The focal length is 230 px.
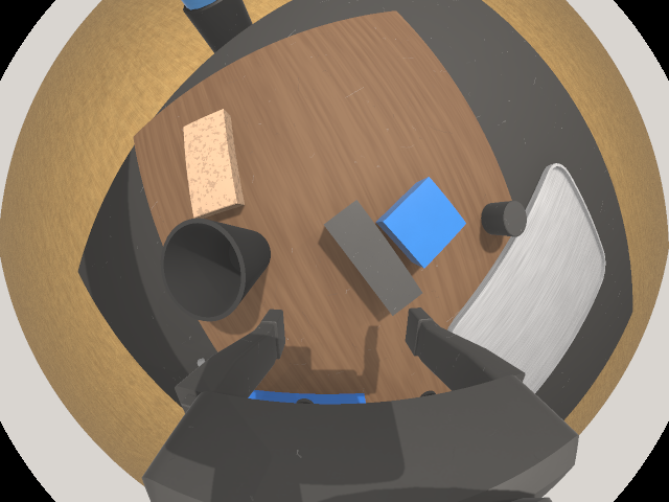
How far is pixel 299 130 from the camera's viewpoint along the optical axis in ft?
0.681

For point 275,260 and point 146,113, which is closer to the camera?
point 275,260

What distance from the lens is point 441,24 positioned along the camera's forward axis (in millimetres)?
188

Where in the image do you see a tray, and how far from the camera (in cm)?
(538, 282), 22.4 cm

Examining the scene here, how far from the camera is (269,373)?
237 millimetres

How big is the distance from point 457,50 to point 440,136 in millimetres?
149

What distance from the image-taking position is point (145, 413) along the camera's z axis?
3.282 ft

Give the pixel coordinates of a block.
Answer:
[373, 257]

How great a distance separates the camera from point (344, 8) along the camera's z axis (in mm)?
187

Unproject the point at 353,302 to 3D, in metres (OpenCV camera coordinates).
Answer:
(0.019, 0.051, 0.227)

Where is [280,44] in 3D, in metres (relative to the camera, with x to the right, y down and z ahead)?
(-0.063, -0.242, 0.193)

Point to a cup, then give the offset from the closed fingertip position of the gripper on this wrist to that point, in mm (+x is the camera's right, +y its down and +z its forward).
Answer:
[211,267], offset (-115, -35, 41)

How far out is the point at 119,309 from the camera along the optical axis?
231mm

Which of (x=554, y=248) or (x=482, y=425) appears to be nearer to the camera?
(x=482, y=425)

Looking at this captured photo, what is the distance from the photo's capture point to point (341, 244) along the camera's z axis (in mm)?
186

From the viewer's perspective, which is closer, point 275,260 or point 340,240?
point 340,240

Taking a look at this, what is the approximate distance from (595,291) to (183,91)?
0.715 m

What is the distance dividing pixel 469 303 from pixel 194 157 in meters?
0.325

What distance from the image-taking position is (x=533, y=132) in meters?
0.205

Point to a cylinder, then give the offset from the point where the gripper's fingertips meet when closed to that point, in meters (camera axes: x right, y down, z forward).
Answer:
(504,219), offset (0.152, -0.079, 0.034)

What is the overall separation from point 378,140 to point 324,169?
6.2cm

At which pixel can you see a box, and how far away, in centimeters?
(212, 165), 19.1 centimeters
